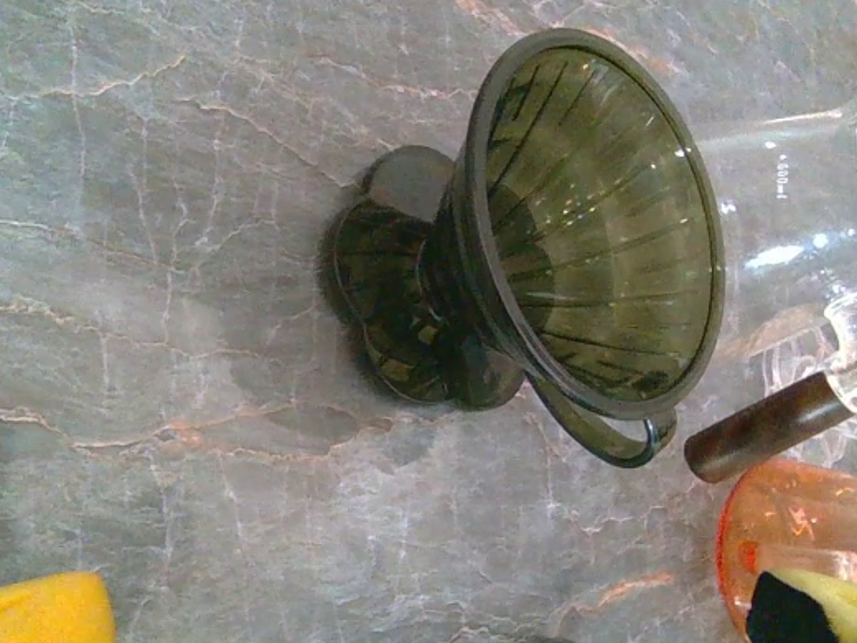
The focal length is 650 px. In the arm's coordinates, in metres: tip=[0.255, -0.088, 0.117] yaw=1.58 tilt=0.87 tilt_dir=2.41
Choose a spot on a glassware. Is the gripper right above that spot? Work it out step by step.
Glassware: pixel (823, 215)
Going straight down, the gripper lands at: (186, 540)
Offset right in the image ~ 0.347 m
Offset up in the image ~ 0.160 m
Image right, in the arm's axes = (cos(yaw), sin(yaw)) = (cos(1.58), sin(1.58)) = (-0.009, 1.000)
Image up, in the arm's axes = (-sin(yaw), cos(yaw)) = (-1.000, -0.009)
Move = offset right * image right + offset up * image up = 0.347 * (-0.009, 1.000) + 0.160 * (-1.000, -0.009) = (-0.163, 0.346) m
Target = tip + move = (0.255, -0.088) + (-0.163, 0.346) = (0.092, 0.258) m
Distance to move = sqrt((-0.163)**2 + 0.346**2) = 0.382 m
Lined up (within 0.02 m)? 0.382 >= 0.02, so no
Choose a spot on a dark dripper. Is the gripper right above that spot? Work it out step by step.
Dark dripper: pixel (592, 215)
Going straight down, the gripper lands at: (186, 540)
Offset right in the image ~ 0.113 m
Offset up in the image ~ 0.102 m
Image right, in the arm's axes = (cos(yaw), sin(yaw)) = (cos(1.58), sin(1.58)) = (-0.009, 1.000)
Image up, in the arm's axes = (-sin(yaw), cos(yaw)) = (-1.000, -0.009)
Move = offset right * image right + offset up * image up = 0.113 * (-0.009, 1.000) + 0.102 * (-1.000, -0.009) = (-0.103, 0.112) m
Target = tip + move = (0.255, -0.088) + (-0.103, 0.112) = (0.152, 0.024) m
Distance to move = sqrt((-0.103)**2 + 0.112**2) = 0.152 m
Lined up (within 0.02 m)? 0.152 >= 0.02, so no
